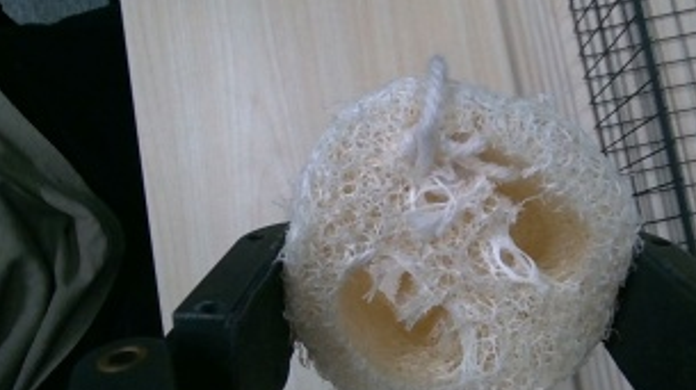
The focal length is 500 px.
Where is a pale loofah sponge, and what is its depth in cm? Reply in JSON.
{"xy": [464, 233], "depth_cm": 7.0}
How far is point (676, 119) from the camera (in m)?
0.26
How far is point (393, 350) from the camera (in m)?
0.07
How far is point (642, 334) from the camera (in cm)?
7.9
